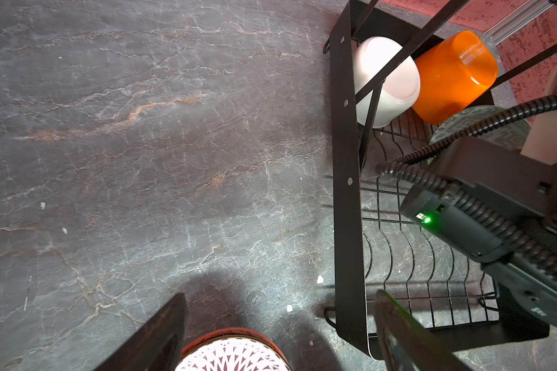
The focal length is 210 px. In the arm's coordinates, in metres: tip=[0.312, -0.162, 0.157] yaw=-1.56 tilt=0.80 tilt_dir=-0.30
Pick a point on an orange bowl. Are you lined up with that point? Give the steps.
Orange bowl: at (452, 76)
Where the gripper would land, going straight down: (237, 272)
Gap right in the image ~ 0.275 m
Gap up in the image ~ 0.238 m
Image right, in the arm's axes = (cos(yaw), sin(yaw)) = (cos(-1.56), sin(-1.56)) = (0.011, -1.000)
Image up, in the arm's axes = (-sin(yaw), cos(yaw)) = (1.000, 0.011)
Move = gap right * image right + gap up * image up = 0.275 * (0.011, -1.000) + 0.238 * (1.000, 0.011) = (0.241, -0.272) m
New position = tip + move = (0.312, -0.162) + (0.241, -0.272) = (0.553, -0.434) m
Length of the move = sqrt(0.241**2 + (-0.272)**2) = 0.363 m
Lined up (within 0.02 m)? 0.363 >= 0.02, so no
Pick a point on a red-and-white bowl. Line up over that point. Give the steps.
Red-and-white bowl: at (234, 353)
Where the gripper would land, going straight down: (237, 272)
Gap right in the image ~ -0.009 m
Gap up in the image ~ -0.047 m
Image right, in the arm's axes = (cos(yaw), sin(yaw)) = (cos(-1.56), sin(-1.56)) = (0.011, -1.000)
Image up, in the arm's axes = (-sin(yaw), cos(yaw)) = (1.000, 0.011)
Move = gap right * image right + gap up * image up = -0.009 * (0.011, -1.000) + (-0.047) * (1.000, 0.011) = (-0.047, 0.008) m
New position = tip + move = (0.312, -0.162) + (-0.047, 0.008) = (0.265, -0.154) m
Length of the move = sqrt((-0.047)**2 + 0.008**2) = 0.048 m
Already lined up (within 0.02 m)? 0.048 >= 0.02, so no
